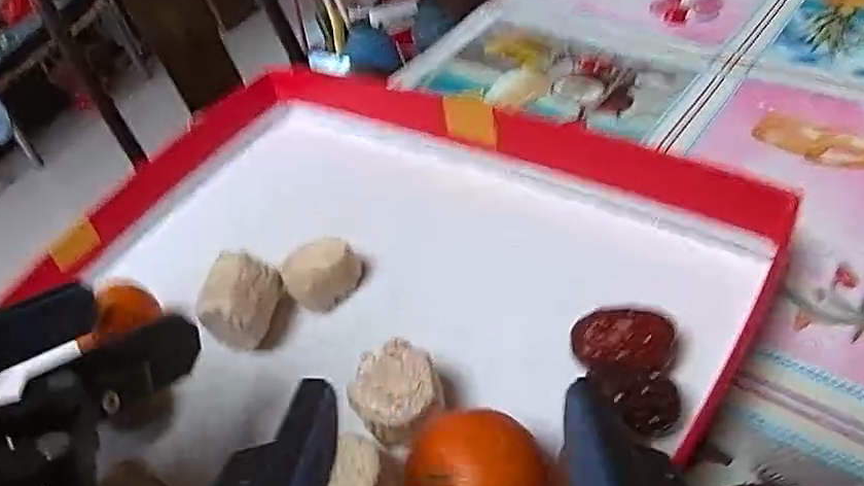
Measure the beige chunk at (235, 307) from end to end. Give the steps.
Actual size ≈ 3.0 cm
Edges: (219, 340), (259, 259)
Size in the image = √((259 - 219)² + (340 - 259)²) = 90 px
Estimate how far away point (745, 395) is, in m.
0.149
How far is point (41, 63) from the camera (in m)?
3.092
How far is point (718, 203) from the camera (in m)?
0.175
